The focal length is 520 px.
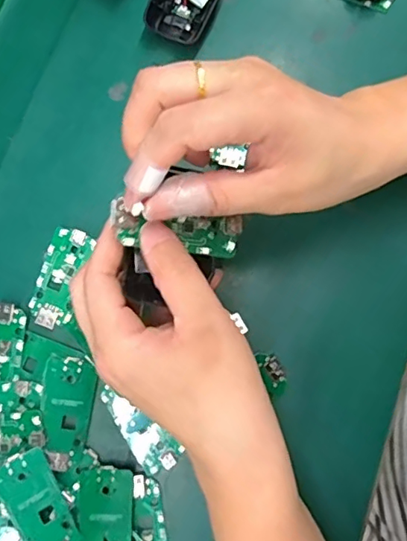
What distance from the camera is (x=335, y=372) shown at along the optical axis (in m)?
0.34

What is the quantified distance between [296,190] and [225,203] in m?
0.03

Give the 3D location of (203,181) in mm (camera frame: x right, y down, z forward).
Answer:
(0, -39, 222)

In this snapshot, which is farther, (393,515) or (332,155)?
(393,515)

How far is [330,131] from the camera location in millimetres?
216

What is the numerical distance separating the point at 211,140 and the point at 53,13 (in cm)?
24.1

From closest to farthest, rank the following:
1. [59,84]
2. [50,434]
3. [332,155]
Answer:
[332,155] < [50,434] < [59,84]

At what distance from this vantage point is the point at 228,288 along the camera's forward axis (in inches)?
13.38

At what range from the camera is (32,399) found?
0.33 meters

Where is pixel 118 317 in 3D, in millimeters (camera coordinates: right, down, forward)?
(-38, 20, 231)

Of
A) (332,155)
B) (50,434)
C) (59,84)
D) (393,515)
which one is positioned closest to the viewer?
(332,155)

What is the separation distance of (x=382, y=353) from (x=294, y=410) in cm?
6.6

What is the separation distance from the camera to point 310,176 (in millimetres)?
221

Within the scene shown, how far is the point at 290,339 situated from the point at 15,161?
0.22 metres

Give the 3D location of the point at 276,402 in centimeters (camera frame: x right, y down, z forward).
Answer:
(4.3, 7.9, 33.3)

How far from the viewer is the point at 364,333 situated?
0.34 m

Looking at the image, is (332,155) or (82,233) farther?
(82,233)

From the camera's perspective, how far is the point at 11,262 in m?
0.34

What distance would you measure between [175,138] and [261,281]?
16.1 centimetres

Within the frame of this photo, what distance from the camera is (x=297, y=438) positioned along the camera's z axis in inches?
12.96

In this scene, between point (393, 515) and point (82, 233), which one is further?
point (393, 515)

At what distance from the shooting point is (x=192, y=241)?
0.829ft

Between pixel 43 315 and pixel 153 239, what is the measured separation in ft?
0.44
